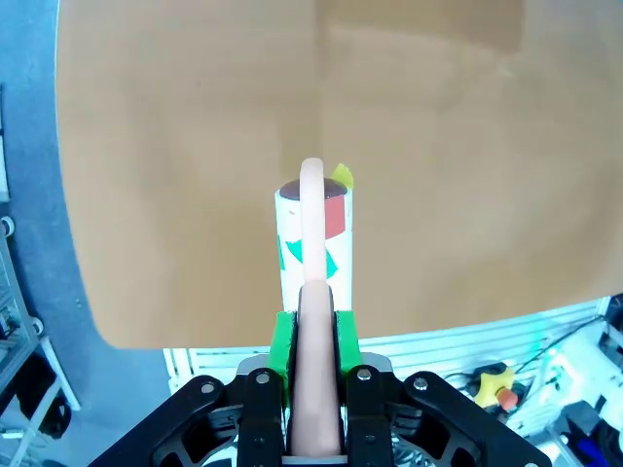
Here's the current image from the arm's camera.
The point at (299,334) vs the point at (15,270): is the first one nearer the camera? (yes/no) Yes.
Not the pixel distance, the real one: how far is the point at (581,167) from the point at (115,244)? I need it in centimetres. 68.9
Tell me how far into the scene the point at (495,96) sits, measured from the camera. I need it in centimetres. 39.2
